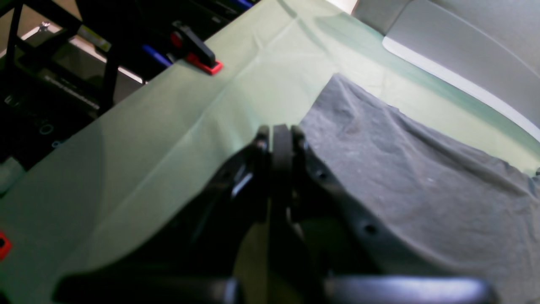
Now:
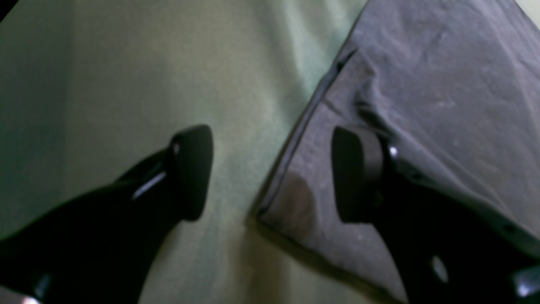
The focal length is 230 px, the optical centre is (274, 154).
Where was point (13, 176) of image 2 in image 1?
[53, 280]
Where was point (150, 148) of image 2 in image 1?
hidden
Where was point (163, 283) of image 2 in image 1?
out of view
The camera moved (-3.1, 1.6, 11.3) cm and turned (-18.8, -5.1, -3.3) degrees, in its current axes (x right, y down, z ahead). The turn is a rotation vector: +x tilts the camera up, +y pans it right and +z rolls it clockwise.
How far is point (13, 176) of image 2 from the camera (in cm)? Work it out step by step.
Match in image 1: (53, 280)
Lens distortion: too large to triangulate
Depth ≈ 13.2 cm
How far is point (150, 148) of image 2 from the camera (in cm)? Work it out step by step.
Match in image 1: hidden, so can't triangulate
Depth ≈ 14.8 cm
